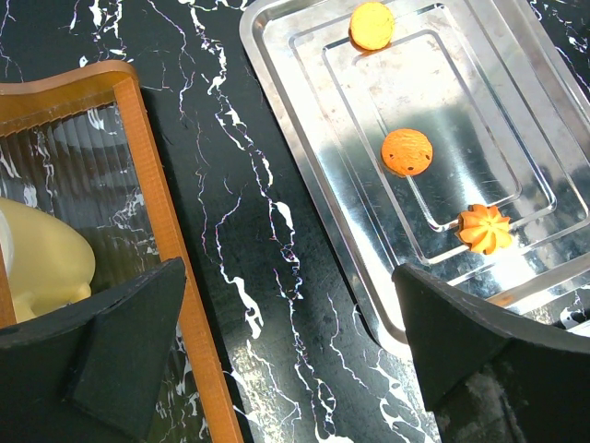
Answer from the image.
Operator: Which of the orange flower-shaped biscuit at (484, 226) or the round orange cookie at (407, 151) would a wiper moving downward from the image's top border reach sooner?
Options: the orange flower-shaped biscuit | the round orange cookie
Robot: the round orange cookie
Operator: Would the round orange cookie mostly fit inside a crop of the image's left half?
Options: no | yes
Robot: no
Operator: Is a rightward sweep from the image centre the one that risks meeting the orange flower-shaped biscuit?
Options: no | yes
Robot: yes
Operator: If the robot collected items in top-down order as shown in the photo, which of the round orange cookie or the orange flower-shaped biscuit would be collected earlier?
Options: the orange flower-shaped biscuit | the round orange cookie
Robot: the round orange cookie
